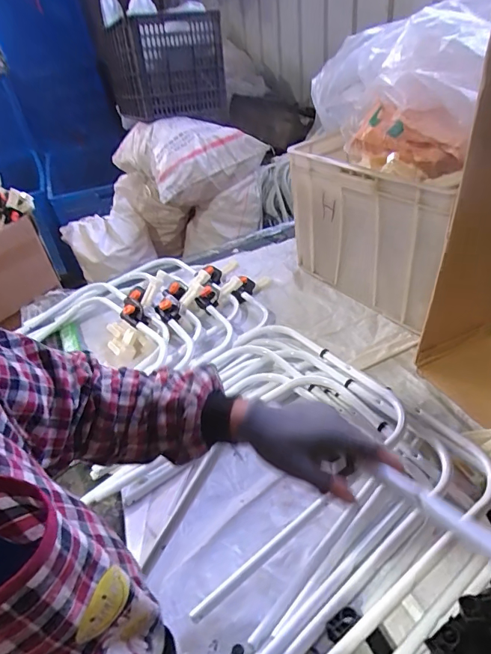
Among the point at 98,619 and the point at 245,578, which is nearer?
the point at 98,619

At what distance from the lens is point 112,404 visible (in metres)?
0.421

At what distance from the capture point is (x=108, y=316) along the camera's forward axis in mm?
1125

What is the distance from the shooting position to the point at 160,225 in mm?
1952

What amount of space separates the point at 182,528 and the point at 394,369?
0.514 meters

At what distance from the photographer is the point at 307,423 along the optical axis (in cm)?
40.9

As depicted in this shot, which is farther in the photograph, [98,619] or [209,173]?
[209,173]

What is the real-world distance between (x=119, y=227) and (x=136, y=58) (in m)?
0.678

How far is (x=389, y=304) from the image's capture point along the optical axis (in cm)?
100.3

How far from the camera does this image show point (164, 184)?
5.278ft

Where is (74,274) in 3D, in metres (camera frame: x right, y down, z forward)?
(-1.006, -0.306, 2.532)

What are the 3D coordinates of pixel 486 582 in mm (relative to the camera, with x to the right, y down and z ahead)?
(300, 317, 534)

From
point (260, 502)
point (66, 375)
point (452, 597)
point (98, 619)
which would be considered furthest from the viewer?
point (260, 502)

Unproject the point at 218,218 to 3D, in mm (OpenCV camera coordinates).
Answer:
(-113, -459, 1829)

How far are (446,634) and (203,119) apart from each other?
6.174 ft

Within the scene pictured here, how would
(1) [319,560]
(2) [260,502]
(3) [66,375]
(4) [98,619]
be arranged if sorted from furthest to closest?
(2) [260,502] → (1) [319,560] → (3) [66,375] → (4) [98,619]

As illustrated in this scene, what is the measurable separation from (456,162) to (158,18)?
141.4cm

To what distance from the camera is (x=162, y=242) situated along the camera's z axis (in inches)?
80.40

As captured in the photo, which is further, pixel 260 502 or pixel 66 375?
pixel 260 502

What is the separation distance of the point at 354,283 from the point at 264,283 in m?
0.252

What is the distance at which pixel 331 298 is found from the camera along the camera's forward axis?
1.117m

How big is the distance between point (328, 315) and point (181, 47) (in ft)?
4.591

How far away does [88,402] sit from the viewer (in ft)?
1.373
